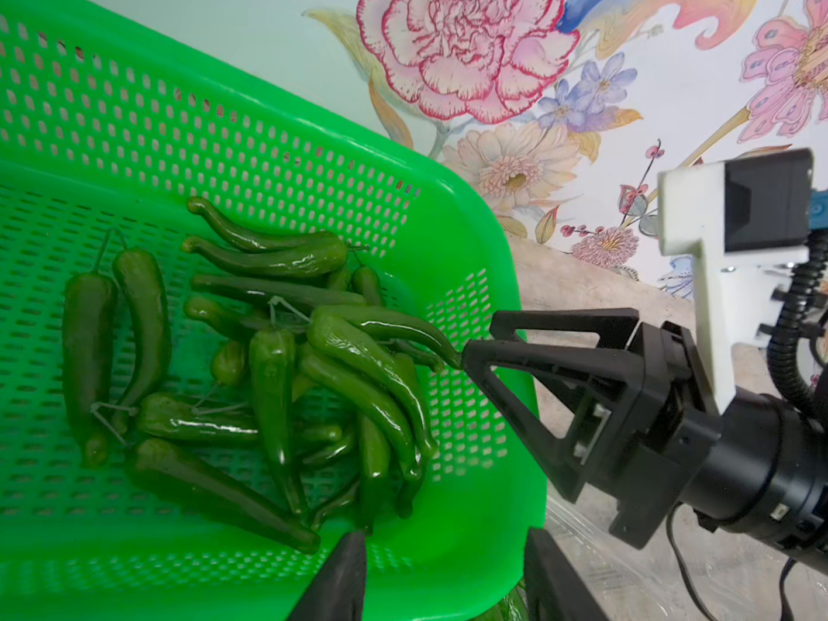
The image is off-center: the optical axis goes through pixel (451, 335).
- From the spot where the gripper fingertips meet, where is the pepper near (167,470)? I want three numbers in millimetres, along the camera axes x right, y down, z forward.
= [-136, 12, 95]
